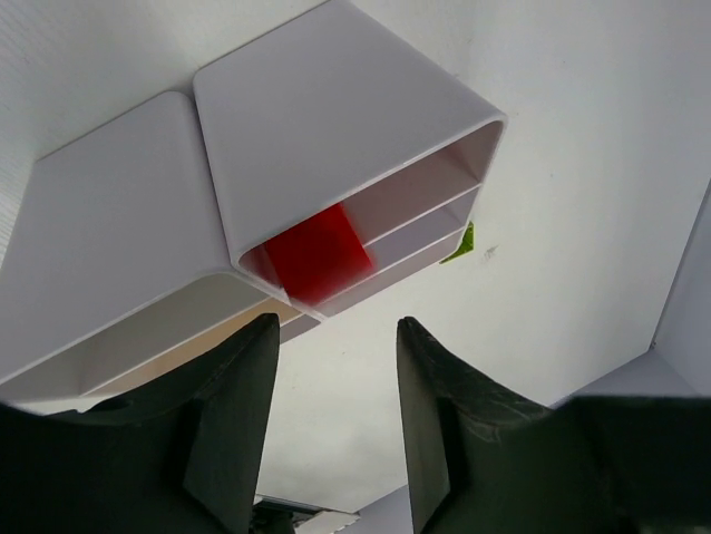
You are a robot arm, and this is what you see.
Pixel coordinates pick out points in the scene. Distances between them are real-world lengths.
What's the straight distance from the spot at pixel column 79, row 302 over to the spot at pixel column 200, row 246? 4.3 cm
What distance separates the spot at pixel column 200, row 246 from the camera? 13.5 cm
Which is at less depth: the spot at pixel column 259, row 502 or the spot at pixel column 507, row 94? The spot at pixel column 507, row 94
